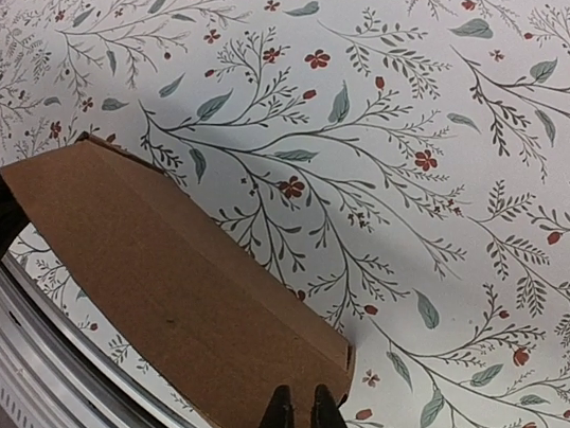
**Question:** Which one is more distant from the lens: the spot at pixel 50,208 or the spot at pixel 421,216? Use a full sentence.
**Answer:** Comparing the spot at pixel 421,216 and the spot at pixel 50,208, the more distant object is the spot at pixel 421,216.

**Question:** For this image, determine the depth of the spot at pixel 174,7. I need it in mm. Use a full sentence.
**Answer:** In this image, the depth of the spot at pixel 174,7 is roughly 283 mm.

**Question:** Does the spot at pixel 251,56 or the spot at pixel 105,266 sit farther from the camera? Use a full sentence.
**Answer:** Depth comparison of the spot at pixel 251,56 and the spot at pixel 105,266: the farther is the spot at pixel 251,56.

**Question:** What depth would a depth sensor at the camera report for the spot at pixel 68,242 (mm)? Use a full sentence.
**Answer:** The camera sees the spot at pixel 68,242 at a depth of 121 mm.

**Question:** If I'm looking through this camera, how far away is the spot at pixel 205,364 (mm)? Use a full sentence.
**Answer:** The camera is separated from the spot at pixel 205,364 by 103 mm.

